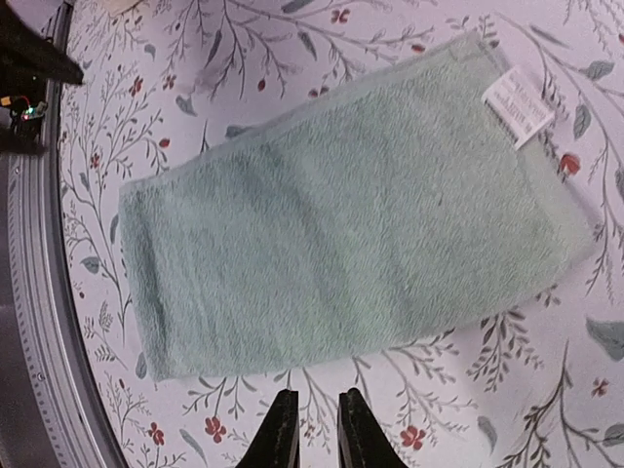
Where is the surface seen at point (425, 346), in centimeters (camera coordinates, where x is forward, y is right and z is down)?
(14.7, 5.4, 5.5)

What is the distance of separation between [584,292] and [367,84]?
158 millimetres

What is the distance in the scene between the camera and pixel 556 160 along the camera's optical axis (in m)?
0.132

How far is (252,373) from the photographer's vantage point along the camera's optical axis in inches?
6.83

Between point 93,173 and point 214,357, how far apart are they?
0.667ft

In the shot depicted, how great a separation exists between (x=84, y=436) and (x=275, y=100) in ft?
1.160

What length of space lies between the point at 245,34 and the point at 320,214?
14.9cm

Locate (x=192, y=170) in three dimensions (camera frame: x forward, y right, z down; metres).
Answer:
(0.199, -0.077, -0.039)

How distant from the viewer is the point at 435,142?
0.151 meters

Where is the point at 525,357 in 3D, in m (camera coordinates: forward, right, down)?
(0.129, 0.101, 0.060)

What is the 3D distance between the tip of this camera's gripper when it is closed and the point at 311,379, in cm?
7.6

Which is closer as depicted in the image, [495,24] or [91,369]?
[495,24]

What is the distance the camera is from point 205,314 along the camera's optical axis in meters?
0.183

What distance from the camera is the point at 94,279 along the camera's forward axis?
0.775 ft

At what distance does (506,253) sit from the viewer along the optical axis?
0.450 ft

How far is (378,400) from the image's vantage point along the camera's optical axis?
15.1cm

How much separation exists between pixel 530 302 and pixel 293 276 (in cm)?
11.8

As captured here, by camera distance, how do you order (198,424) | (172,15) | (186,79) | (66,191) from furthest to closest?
(66,191), (172,15), (186,79), (198,424)

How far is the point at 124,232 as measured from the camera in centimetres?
21.8

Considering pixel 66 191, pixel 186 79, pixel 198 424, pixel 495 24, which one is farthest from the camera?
pixel 66 191

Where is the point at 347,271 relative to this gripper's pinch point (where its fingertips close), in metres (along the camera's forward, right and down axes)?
(0.065, 0.015, -0.033)

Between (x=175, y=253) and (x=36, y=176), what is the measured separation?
0.285 m

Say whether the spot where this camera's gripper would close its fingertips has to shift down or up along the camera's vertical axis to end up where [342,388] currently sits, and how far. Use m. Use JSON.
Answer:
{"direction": "down", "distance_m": 0.029}

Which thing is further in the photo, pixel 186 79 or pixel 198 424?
pixel 186 79

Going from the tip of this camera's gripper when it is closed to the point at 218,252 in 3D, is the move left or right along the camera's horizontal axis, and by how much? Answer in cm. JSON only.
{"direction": "left", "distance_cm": 5.5}

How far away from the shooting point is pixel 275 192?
0.174 meters
